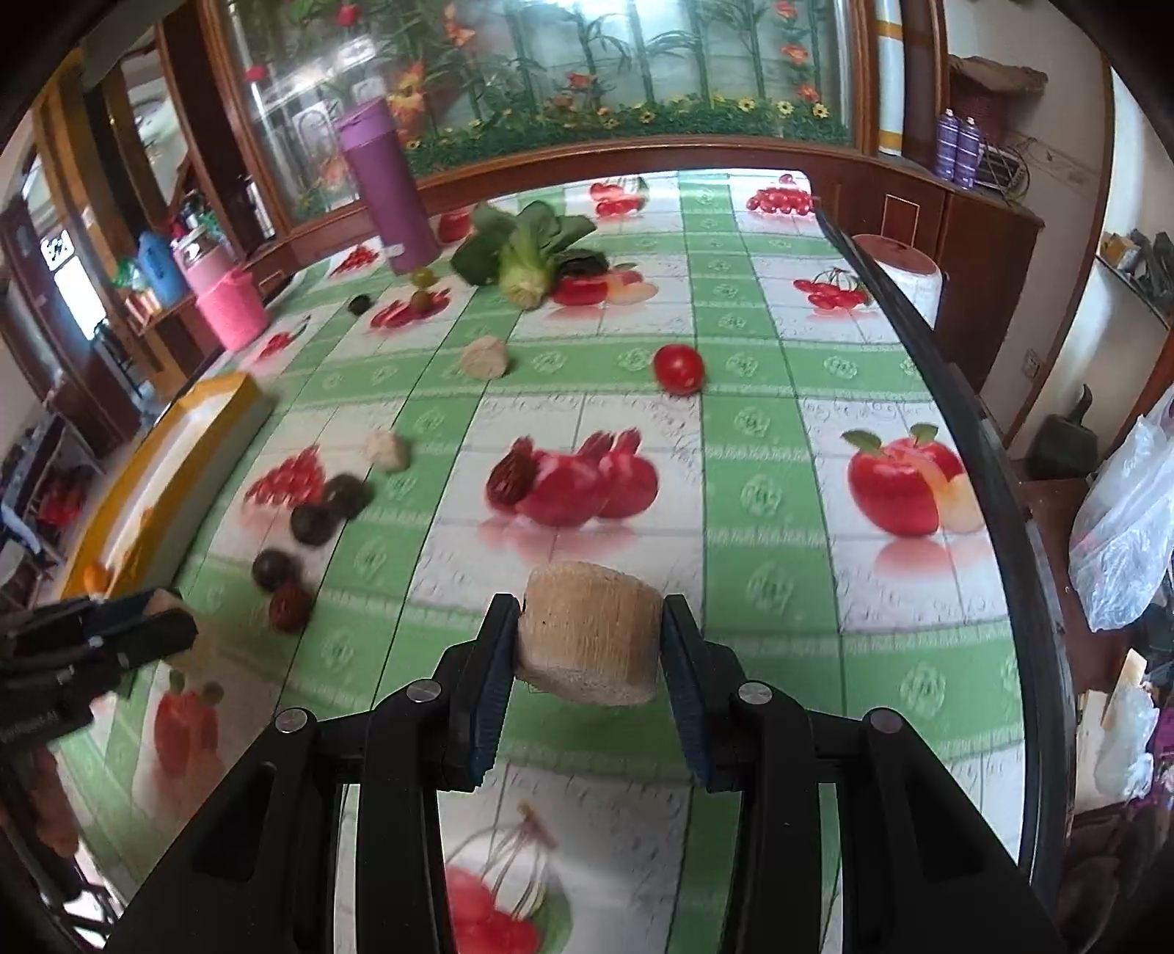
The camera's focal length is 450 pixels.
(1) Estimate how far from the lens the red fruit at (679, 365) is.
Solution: Approximately 23.5 cm.
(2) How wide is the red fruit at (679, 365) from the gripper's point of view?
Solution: Approximately 2.8 cm.
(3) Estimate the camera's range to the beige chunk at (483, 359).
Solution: Approximately 27.4 cm.
